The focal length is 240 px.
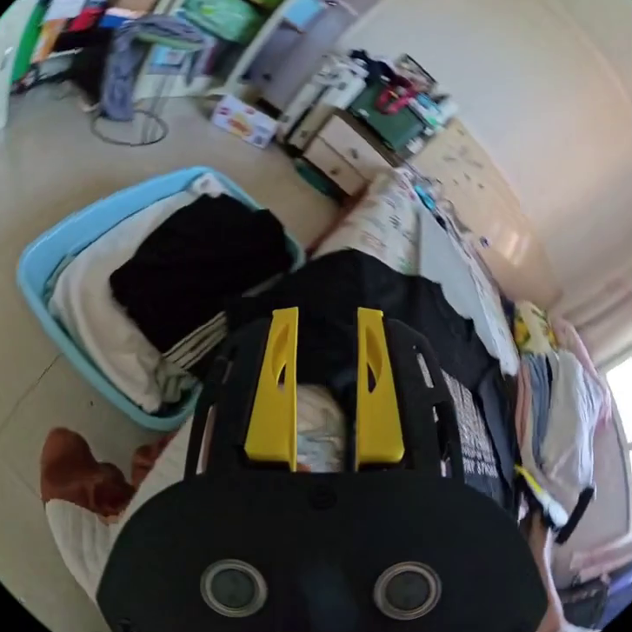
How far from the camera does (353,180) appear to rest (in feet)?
4.605

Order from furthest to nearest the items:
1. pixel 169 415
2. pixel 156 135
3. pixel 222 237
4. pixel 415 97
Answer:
pixel 415 97, pixel 156 135, pixel 222 237, pixel 169 415

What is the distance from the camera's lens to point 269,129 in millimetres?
1227

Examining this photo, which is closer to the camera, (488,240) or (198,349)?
(198,349)

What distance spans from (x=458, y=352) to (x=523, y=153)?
6.804 ft

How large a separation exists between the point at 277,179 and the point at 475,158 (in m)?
1.533

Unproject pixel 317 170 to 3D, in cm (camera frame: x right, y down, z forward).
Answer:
(0.3, -97.2, 146.4)

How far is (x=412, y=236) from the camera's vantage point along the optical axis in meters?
0.703

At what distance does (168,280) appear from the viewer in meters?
0.378

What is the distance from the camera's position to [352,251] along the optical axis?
0.385m

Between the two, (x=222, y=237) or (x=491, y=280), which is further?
(x=491, y=280)

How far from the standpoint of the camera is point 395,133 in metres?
1.313

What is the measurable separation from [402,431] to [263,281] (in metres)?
0.476

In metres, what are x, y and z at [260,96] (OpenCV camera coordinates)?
(-0.545, -1.996, 1.658)

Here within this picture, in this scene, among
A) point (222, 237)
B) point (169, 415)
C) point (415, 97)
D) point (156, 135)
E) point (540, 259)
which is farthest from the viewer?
point (540, 259)

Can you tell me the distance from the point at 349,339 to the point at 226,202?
45.9 cm

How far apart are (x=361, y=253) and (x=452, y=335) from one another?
9.90 inches

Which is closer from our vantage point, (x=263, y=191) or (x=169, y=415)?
(x=169, y=415)

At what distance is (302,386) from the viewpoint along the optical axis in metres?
0.213

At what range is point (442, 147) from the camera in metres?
1.447

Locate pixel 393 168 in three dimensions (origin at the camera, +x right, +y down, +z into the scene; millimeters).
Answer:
(465, -899, 1274)

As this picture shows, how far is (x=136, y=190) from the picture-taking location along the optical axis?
0.407 meters

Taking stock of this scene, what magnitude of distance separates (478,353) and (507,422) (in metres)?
0.183
